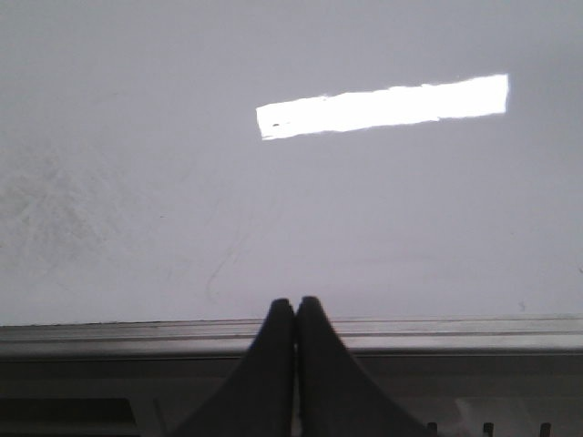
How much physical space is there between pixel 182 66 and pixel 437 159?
7.64 inches

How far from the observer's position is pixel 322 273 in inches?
10.72

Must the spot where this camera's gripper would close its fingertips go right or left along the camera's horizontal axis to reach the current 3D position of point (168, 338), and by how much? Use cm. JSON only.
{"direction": "left", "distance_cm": 7.8}

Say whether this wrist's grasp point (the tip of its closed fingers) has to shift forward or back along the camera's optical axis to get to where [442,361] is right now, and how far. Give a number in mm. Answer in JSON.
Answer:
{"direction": "forward", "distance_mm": 132}

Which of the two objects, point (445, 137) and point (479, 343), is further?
point (445, 137)

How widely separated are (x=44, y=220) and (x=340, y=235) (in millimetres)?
208

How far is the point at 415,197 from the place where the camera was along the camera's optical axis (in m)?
0.275

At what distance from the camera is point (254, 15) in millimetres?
331

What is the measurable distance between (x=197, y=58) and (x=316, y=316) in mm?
276

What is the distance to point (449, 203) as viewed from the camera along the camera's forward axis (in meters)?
0.270

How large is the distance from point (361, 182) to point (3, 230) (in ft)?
0.831

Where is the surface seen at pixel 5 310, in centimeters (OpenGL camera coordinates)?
(-19.3, -6.8, -30.1)

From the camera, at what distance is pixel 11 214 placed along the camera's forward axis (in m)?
0.321

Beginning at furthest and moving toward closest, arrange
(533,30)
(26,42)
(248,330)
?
(26,42), (533,30), (248,330)

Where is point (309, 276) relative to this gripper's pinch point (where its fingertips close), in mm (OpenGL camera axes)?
(8, -9, -156)

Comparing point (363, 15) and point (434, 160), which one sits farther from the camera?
point (363, 15)

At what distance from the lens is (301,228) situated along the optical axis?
11.10 inches

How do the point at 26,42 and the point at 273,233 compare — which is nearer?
the point at 273,233

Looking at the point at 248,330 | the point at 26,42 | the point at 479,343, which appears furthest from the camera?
the point at 26,42

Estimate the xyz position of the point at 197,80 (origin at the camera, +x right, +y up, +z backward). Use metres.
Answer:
(-0.071, 0.093, -0.325)

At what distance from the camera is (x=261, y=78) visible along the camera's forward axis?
1.037 feet

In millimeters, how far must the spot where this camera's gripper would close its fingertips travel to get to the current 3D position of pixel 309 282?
156

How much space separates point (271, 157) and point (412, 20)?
13.5cm

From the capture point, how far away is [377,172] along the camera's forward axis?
0.929ft

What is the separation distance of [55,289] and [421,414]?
0.811 ft

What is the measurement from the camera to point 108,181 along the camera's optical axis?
315 millimetres

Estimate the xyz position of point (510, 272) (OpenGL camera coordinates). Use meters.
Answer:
(0.122, -0.036, -0.254)
